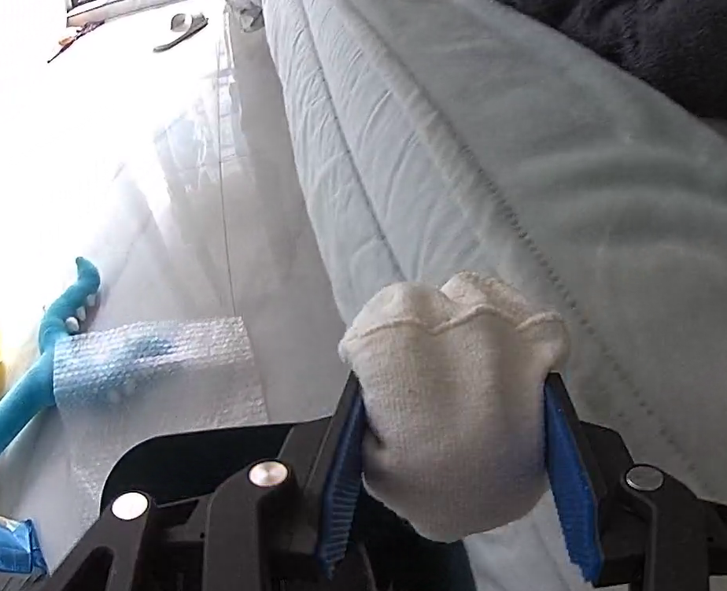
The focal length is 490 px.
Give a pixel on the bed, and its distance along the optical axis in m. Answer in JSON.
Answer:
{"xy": [655, 245], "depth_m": 0.157}

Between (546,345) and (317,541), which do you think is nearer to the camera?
(317,541)

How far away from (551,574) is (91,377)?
609 millimetres

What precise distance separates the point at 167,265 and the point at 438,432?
2.403 ft

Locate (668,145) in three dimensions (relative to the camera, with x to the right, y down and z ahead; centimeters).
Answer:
(14.6, -7.3, 19.3)

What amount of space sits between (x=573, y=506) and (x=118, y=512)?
85 millimetres

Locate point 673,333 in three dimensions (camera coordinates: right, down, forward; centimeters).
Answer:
(10.2, 1.4, 13.7)

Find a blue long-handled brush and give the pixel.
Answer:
[26, 386]

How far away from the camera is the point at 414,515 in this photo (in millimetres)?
111

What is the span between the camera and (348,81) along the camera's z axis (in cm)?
32.6

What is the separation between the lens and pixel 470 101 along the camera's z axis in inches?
9.14

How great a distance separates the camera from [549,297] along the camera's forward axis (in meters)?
0.160

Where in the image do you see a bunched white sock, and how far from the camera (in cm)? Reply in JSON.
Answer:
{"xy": [459, 402], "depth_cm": 10.6}

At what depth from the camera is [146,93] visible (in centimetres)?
110.6

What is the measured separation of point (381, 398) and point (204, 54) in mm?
1391

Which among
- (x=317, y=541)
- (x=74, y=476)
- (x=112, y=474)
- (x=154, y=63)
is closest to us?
(x=317, y=541)

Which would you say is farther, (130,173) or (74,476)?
(130,173)

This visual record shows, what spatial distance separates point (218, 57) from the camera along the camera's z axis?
1.200 m

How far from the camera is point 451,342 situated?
11.5 centimetres

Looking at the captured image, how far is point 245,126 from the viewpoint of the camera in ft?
3.220
